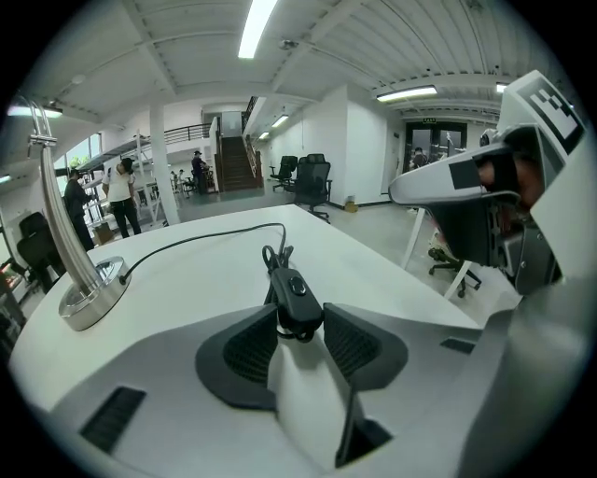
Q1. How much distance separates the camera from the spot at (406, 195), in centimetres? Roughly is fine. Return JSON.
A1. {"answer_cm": 11}

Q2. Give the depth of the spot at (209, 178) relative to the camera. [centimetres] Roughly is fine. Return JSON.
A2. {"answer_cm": 429}

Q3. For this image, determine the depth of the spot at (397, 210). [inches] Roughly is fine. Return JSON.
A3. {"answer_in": 125}

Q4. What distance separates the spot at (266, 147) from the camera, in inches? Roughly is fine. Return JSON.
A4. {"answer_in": 214}

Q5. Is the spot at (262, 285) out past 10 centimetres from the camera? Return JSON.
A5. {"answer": true}

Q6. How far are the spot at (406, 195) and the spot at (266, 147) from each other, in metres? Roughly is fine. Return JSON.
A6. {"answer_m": 6.78}

